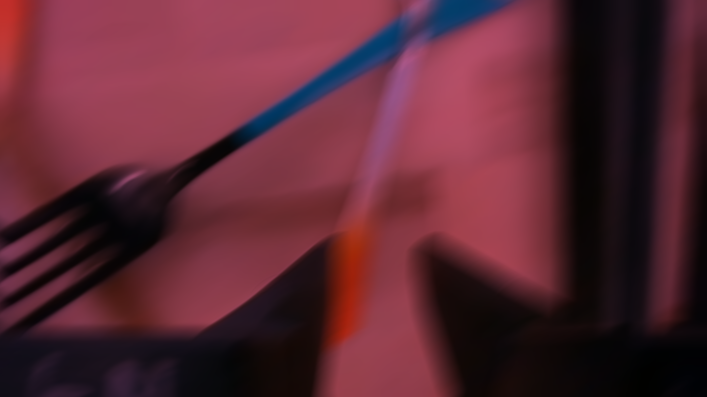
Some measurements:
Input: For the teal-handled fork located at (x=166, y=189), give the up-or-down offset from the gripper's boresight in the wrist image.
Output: up: 0.019 m
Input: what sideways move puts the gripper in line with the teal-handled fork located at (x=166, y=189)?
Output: left: 0.069 m
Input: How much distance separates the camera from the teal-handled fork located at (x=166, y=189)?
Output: 0.113 m
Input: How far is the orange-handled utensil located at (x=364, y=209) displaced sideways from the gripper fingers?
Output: left: 0.006 m
